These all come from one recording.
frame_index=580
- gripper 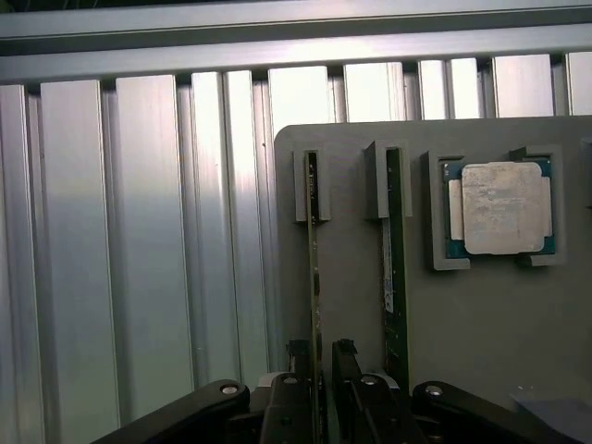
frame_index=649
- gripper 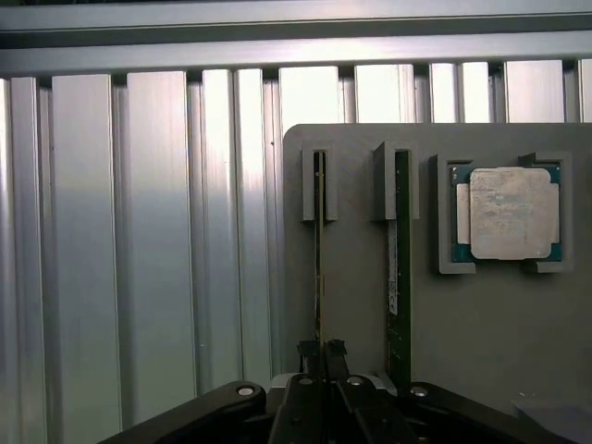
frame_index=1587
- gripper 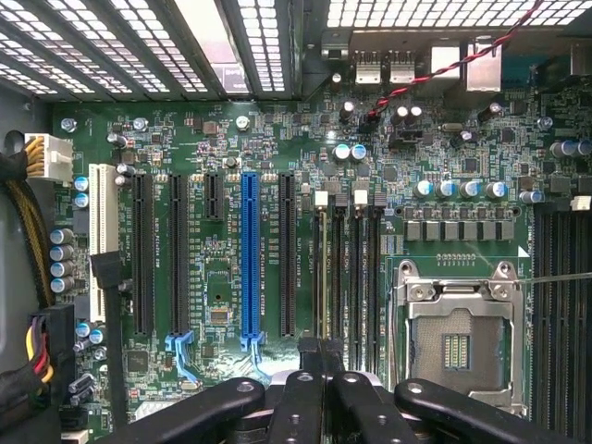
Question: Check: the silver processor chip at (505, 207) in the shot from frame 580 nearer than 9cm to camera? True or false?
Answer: False

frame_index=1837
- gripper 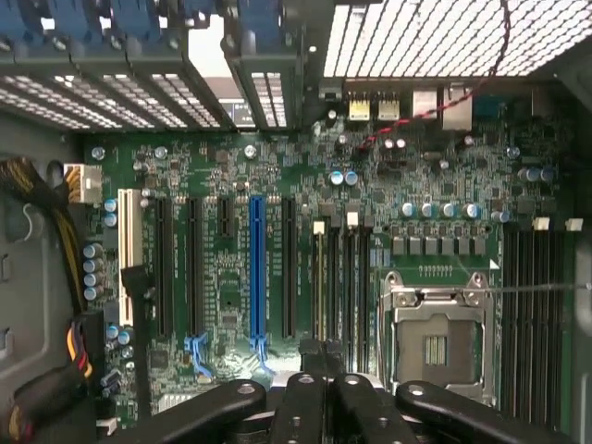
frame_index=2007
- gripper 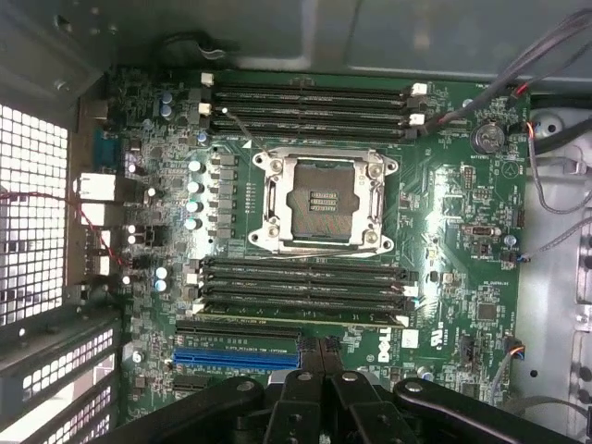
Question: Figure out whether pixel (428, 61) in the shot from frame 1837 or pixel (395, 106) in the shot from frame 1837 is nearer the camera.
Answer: Pixel (428, 61) in the shot from frame 1837

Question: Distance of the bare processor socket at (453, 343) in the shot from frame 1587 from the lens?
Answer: 20.7cm

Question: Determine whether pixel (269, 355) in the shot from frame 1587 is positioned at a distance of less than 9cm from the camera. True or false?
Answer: False

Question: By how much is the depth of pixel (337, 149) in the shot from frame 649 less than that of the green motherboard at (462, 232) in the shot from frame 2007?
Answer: 8.0cm

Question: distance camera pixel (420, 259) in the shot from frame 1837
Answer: 24.1cm

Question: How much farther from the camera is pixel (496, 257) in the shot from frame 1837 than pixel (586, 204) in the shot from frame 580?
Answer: 5.8cm

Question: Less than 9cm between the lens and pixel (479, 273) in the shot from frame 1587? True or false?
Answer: False

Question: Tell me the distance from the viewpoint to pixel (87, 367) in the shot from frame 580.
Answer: 18.5cm

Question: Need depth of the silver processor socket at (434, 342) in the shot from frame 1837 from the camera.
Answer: 23.9cm

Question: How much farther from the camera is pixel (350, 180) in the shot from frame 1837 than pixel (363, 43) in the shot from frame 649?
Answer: 4.1cm

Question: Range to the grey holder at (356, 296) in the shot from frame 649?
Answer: 18.1cm

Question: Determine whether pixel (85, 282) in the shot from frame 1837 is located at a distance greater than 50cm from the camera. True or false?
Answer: False

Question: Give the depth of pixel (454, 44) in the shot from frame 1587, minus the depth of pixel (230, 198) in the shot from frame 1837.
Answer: -5.7cm

